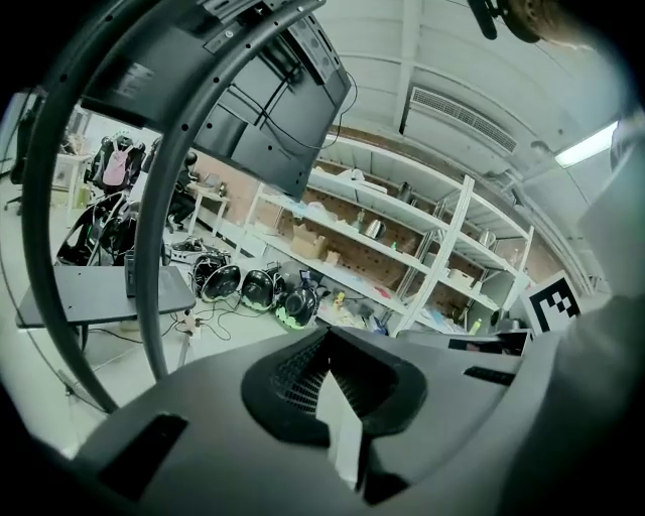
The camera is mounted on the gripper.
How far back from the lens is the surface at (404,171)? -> 55.8 inches
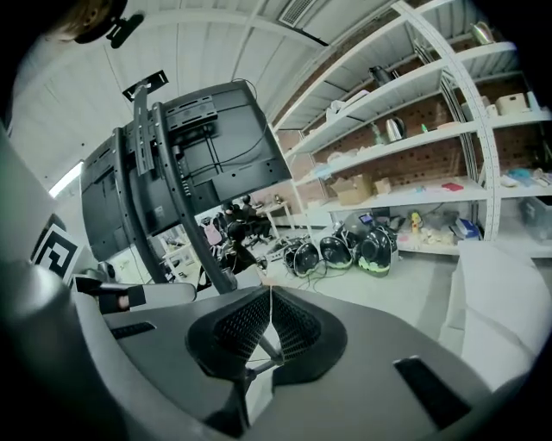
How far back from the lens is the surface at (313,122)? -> 69.2 inches
